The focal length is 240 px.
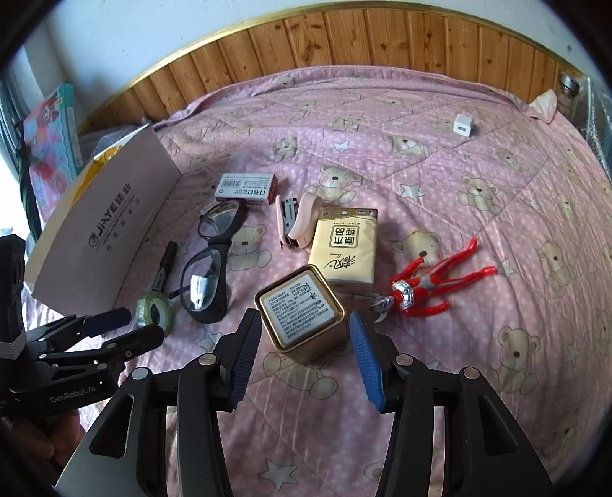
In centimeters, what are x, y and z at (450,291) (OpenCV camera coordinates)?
(12.3, 3.2, 16.7)

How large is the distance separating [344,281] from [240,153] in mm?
291

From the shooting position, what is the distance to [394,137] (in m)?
0.291

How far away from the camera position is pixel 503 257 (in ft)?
0.547

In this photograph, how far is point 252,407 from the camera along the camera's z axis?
0.497 feet

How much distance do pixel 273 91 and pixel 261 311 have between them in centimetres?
56.8

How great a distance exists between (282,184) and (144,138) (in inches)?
9.48

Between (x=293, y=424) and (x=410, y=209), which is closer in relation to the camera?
(x=293, y=424)

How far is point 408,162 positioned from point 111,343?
35.0 cm

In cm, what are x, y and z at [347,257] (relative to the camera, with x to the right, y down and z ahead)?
(3.4, 0.3, 18.0)

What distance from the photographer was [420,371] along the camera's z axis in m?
0.068

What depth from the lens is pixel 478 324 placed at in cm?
14.5

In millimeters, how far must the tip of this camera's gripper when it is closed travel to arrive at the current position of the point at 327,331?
16

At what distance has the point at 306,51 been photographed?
40.8 cm

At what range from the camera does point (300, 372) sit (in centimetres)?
16.2

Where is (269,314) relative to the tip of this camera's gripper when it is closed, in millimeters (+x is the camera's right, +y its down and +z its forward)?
(-23, 2, 14)

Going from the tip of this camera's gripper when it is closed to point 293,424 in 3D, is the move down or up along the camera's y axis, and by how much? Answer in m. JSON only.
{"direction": "down", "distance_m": 0.089}

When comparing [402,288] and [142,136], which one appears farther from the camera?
[142,136]

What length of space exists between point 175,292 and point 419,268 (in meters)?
0.234

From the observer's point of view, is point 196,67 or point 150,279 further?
point 196,67

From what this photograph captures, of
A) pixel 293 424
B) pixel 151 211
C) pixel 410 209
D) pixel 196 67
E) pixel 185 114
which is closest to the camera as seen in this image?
pixel 293 424

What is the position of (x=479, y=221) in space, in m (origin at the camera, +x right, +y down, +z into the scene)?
(0.185, -0.033, 0.195)

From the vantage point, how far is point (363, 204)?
23.7 centimetres

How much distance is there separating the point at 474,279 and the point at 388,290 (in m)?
0.081

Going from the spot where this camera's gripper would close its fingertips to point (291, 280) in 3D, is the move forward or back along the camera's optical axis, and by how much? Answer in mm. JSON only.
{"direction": "forward", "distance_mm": 23}

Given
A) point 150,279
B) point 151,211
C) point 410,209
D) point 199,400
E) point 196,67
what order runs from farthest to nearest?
point 196,67 → point 151,211 → point 150,279 → point 410,209 → point 199,400

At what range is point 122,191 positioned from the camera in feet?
0.820
